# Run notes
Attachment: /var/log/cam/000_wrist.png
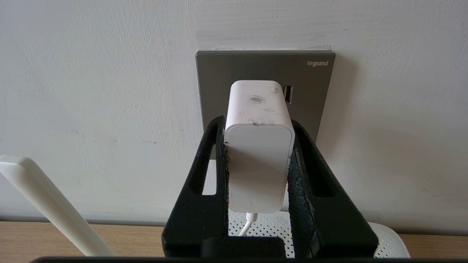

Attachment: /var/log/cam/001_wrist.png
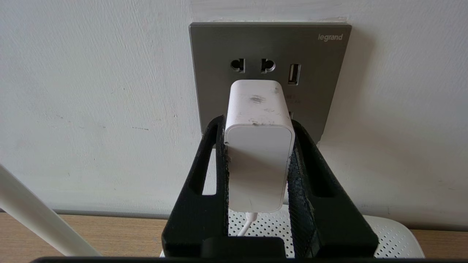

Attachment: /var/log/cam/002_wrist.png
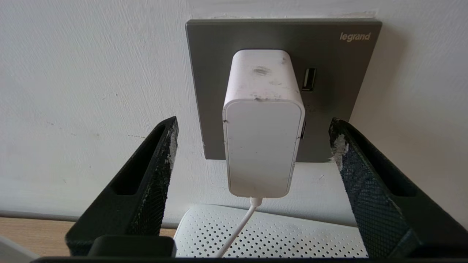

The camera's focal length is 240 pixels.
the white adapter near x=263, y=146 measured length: 0.07 metres
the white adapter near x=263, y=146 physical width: 0.03 metres
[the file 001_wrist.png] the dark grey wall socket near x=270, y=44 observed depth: 0.13 metres
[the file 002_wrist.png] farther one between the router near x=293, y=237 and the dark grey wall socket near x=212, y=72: the router
